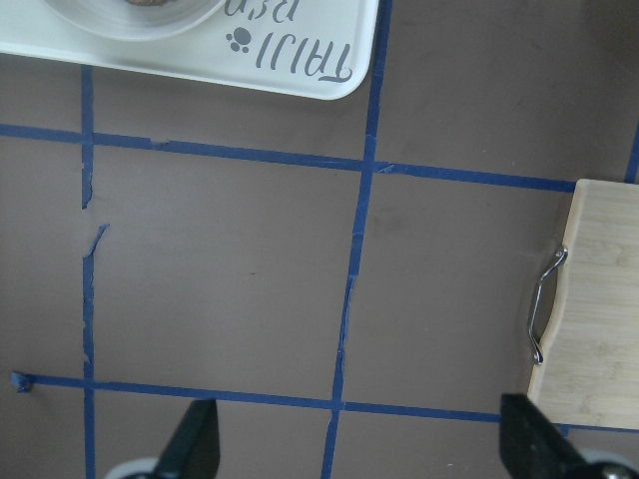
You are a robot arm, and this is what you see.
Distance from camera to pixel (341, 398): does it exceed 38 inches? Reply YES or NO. NO
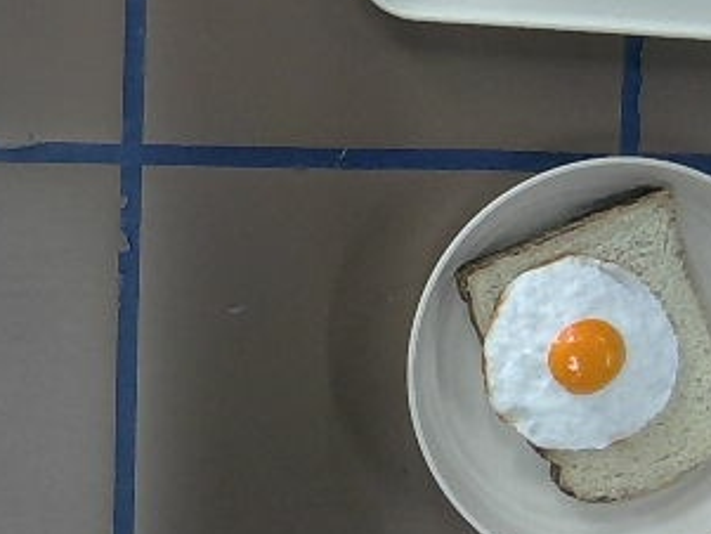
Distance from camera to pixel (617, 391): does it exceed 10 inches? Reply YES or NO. YES
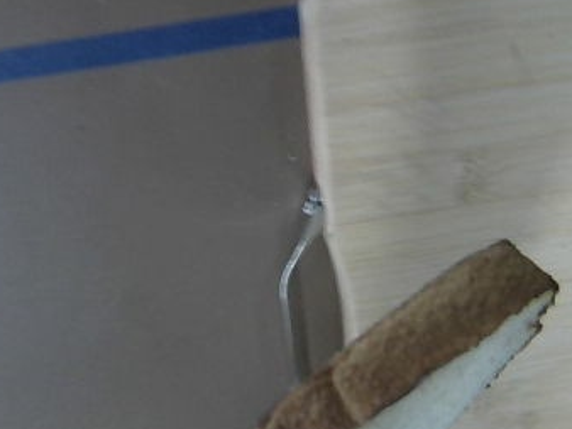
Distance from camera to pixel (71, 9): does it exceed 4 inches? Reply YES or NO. YES
